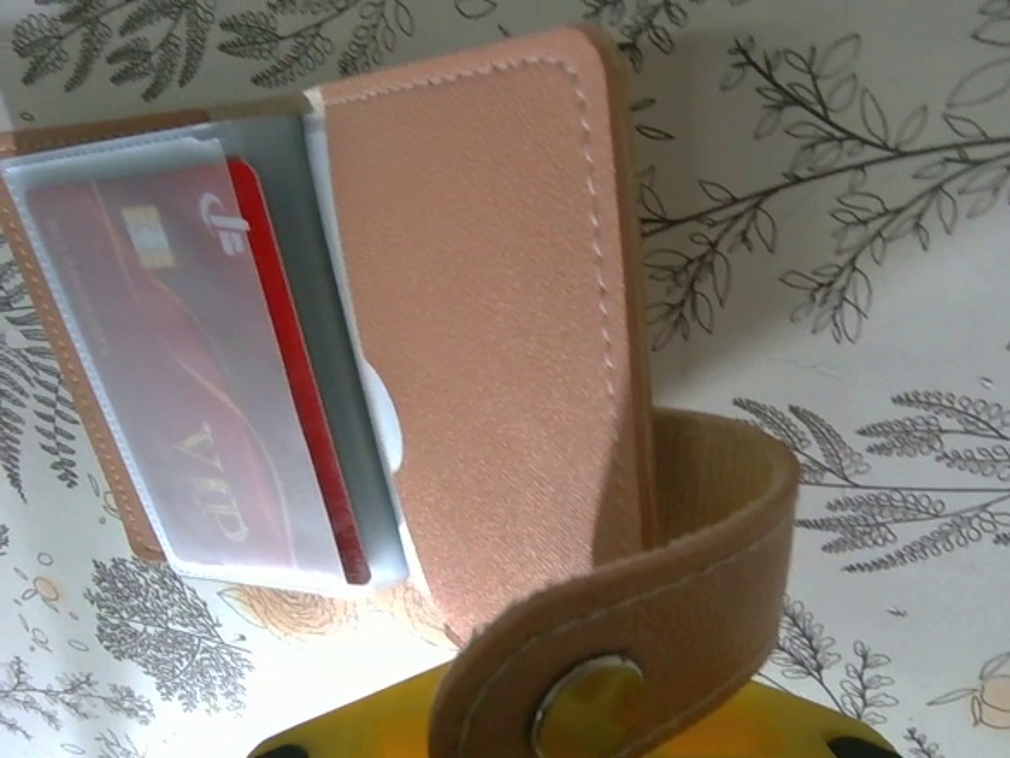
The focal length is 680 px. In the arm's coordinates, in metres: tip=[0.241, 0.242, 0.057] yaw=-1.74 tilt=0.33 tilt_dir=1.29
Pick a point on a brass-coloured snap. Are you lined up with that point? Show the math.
Brass-coloured snap: pixel (583, 712)
Spot straight below the gripper: (635, 504)
Error right in the picture ~ 0.012 m, ignoring height (the point only appears left of the landing spot because of the viewpoint)
Error up in the picture ~ 0.025 m, ignoring height (the point only appears below the landing spot because of the viewpoint)
Picture right, in the arm's axes = (cos(yaw), sin(yaw)) = (cos(-1.74), sin(-1.74)) = (-0.168, -0.986)
Picture up, in the arm's axes = (-sin(yaw), cos(yaw)) = (0.986, -0.168)
Move = error right * picture right + error up * picture up = 0.012 * (-0.168, -0.986) + 0.025 * (0.986, -0.168) = (0.023, -0.016) m
New position = tip + move = (0.241, 0.242) + (0.023, -0.016) = (0.264, 0.226) m
Length of the move = sqrt(0.023**2 + (-0.016)**2) = 0.028 m
Lined up (within 0.02 m)? 0.028 >= 0.02, so no
